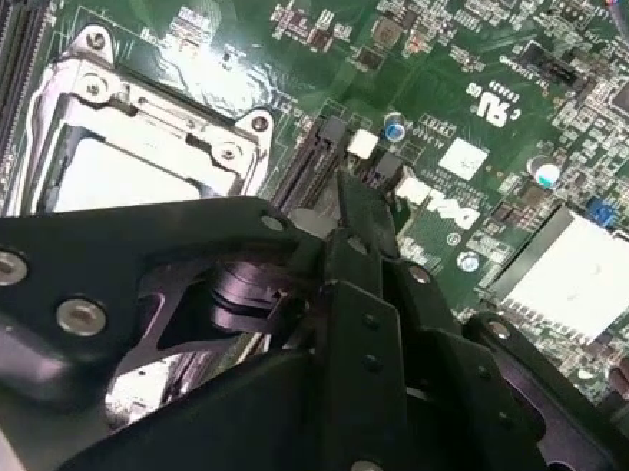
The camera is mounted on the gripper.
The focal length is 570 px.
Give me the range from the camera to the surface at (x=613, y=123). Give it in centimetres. ~18.8 cm
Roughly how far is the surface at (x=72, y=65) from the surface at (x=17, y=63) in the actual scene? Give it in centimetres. ~1.8 cm
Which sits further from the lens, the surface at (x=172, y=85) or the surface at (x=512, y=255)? the surface at (x=512, y=255)
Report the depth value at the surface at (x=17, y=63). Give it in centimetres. ~17.5 cm
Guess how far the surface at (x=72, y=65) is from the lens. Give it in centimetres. ~17.3 cm
